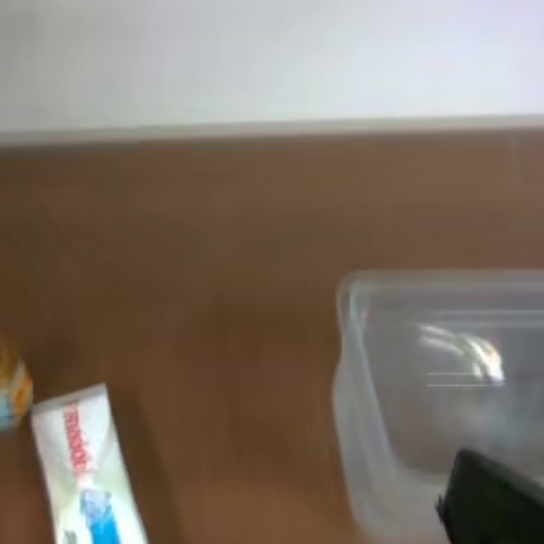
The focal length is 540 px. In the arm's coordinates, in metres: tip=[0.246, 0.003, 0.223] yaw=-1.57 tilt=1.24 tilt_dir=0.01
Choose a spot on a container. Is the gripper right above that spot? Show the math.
Container: pixel (539, 367)
Where the gripper would land: below the image
Error right in the image ≈ 0.255 m
Error up in the image ≈ 0.198 m
Image right, in the arm's axes = (cos(yaw), sin(yaw)) = (cos(-1.57), sin(-1.57)) = (0.001, -1.000)
Image up, in the arm's axes = (-sin(yaw), cos(yaw)) = (1.000, 0.001)
Move = error right · image right + error up · image up = 0.255 · (0.001, -1.000) + 0.198 · (1.000, 0.001) = (0.198, -0.255) m
New position = tip + move = (0.246, 0.003) + (0.198, -0.255) = (0.444, -0.252) m
Distance to move = √(0.198² + (-0.255)²) = 0.323 m
Lined up (within 0.02 m)? 0.323 ≥ 0.02, so no
